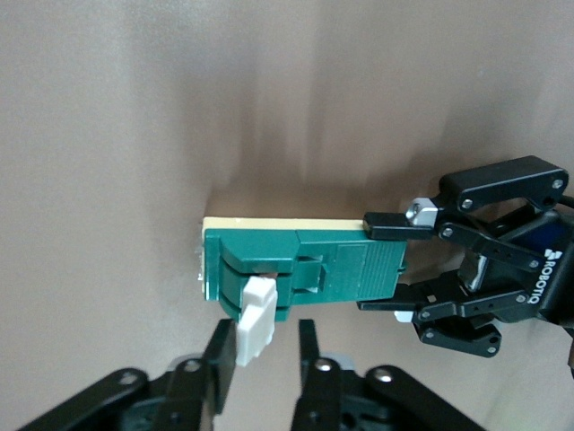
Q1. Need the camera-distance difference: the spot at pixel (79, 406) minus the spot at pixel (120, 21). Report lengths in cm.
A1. -6.2 cm

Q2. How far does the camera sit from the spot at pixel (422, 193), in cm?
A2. 22.7 cm

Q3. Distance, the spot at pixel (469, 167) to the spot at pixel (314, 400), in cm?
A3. 19.0 cm

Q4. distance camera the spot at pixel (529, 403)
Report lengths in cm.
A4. 35.3 cm

